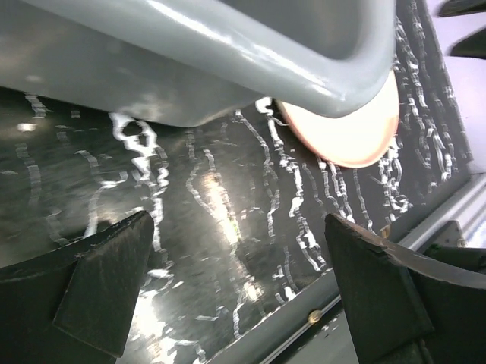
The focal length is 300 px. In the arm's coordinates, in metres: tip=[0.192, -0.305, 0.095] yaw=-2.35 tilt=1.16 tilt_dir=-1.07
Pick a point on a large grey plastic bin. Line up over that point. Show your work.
Large grey plastic bin: pixel (161, 45)
Where the gripper would land: (176, 229)
Offset right in the image ≈ -0.061 m
Offset up in the image ≈ 0.043 m
Image right, in the arm's axes = (cos(yaw), sin(yaw)) = (cos(-2.35), sin(-2.35)) = (-0.703, -0.711)
Image up, in the arm's axes = (-sin(yaw), cos(yaw)) = (0.711, -0.703)
Move = offset right * image right + offset up * image up = -0.061 * (-0.703, -0.711) + 0.043 * (0.711, -0.703) = (0.073, 0.013) m
Goal = tip + move = (0.192, -0.305) + (0.073, 0.013) = (0.265, -0.292) m
Length of the move = sqrt(0.073^2 + 0.013^2) = 0.074 m
Lined up to begin with (within 0.02 m)? 0.074 >= 0.02, so no
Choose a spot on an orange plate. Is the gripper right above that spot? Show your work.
Orange plate: pixel (351, 140)
Where the gripper would land: (176, 229)
Offset right in the image ≈ 0.204 m
Offset up in the image ≈ 0.111 m
Image right, in the arm's axes = (cos(yaw), sin(yaw)) = (cos(-2.35), sin(-2.35)) = (-0.703, -0.711)
Image up, in the arm's axes = (-sin(yaw), cos(yaw)) = (0.711, -0.703)
Move = offset right * image right + offset up * image up = 0.204 * (-0.703, -0.711) + 0.111 * (0.711, -0.703) = (-0.064, -0.223) m
Goal = tip + move = (0.192, -0.305) + (-0.064, -0.223) = (0.128, -0.528) m
Length of the move = sqrt((-0.064)^2 + (-0.223)^2) = 0.232 m
Lined up (within 0.02 m)? 0.232 >= 0.02, so no
